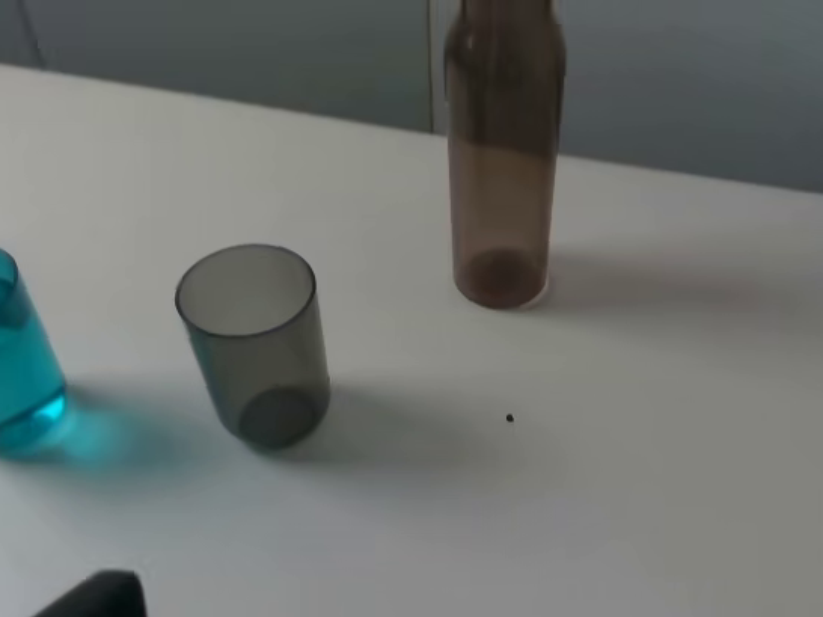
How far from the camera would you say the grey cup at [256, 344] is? 39.6 centimetres from the camera.
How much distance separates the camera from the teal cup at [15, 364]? Its depth is about 42.3 centimetres.
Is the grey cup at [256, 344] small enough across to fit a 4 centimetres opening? No
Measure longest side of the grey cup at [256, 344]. It comes to about 9.8 centimetres.
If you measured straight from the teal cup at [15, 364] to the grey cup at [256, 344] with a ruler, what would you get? They're about 11.9 centimetres apart.
